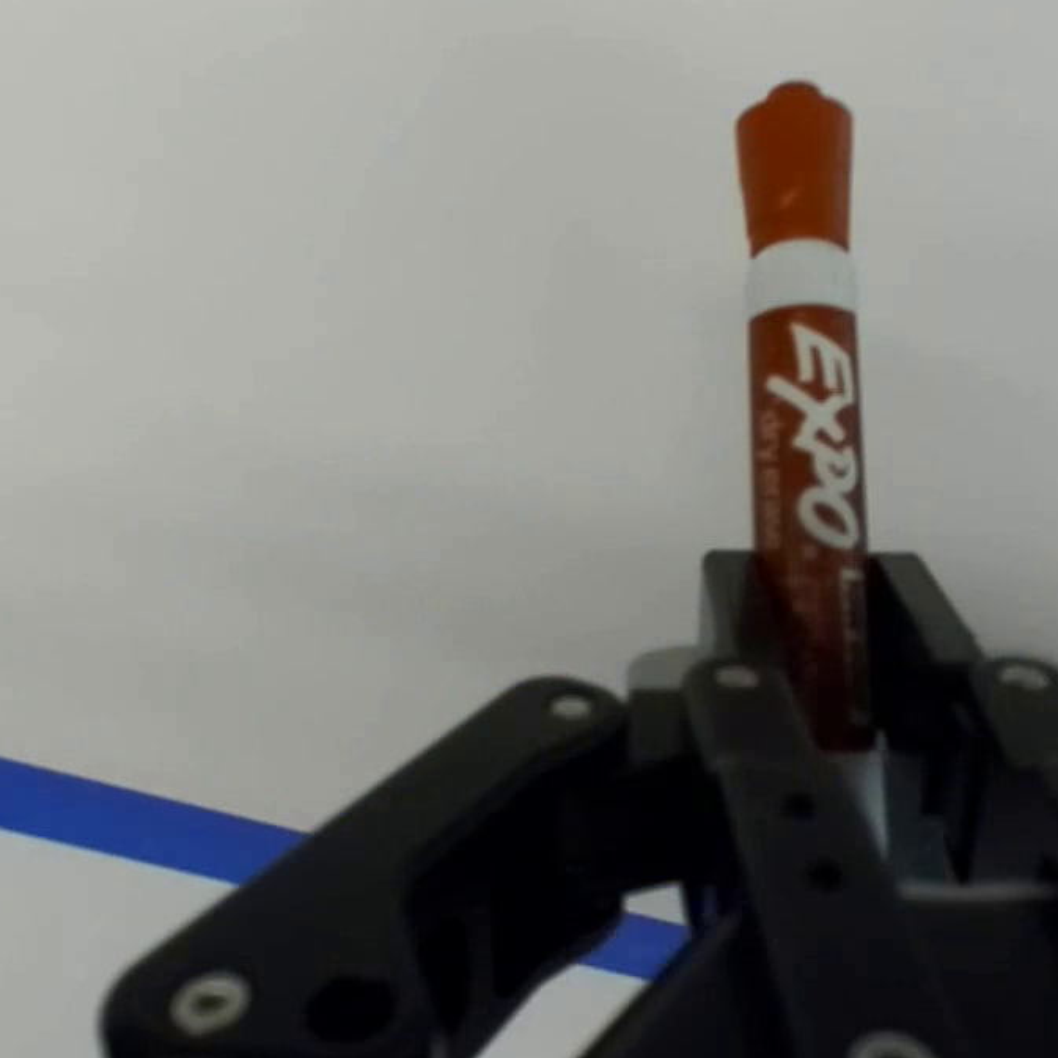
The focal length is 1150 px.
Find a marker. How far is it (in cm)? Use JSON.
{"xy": [797, 275], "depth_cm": 17.1}
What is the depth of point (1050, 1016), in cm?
8.3
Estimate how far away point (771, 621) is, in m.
0.146
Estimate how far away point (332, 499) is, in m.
0.313
